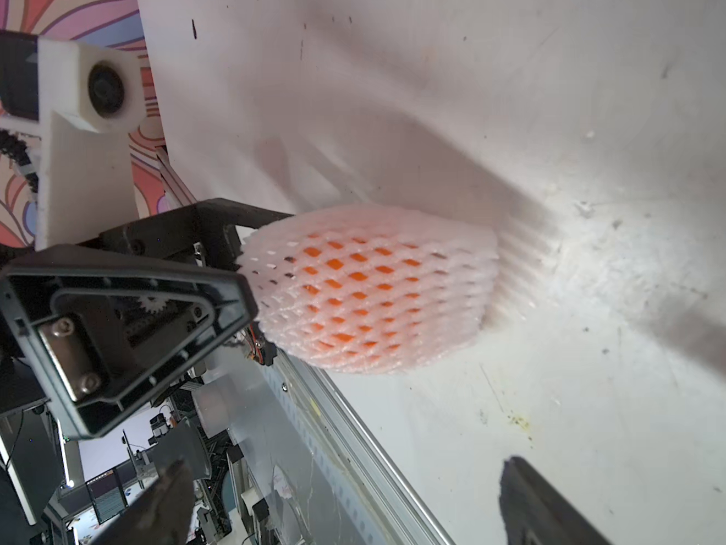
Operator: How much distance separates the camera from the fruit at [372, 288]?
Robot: Looking through the camera, the fruit at [372, 288] is about 13.3 centimeters away.
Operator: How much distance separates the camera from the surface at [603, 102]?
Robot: Looking through the camera, the surface at [603, 102] is about 10.1 centimeters away.
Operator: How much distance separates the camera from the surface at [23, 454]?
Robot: Looking through the camera, the surface at [23, 454] is about 76.0 centimeters away.
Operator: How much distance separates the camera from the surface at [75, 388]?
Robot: Looking through the camera, the surface at [75, 388] is about 13.3 centimeters away.
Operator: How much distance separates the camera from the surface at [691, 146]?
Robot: Looking through the camera, the surface at [691, 146] is about 9.1 centimeters away.
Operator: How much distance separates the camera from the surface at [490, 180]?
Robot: Looking through the camera, the surface at [490, 180] is about 13.5 centimeters away.
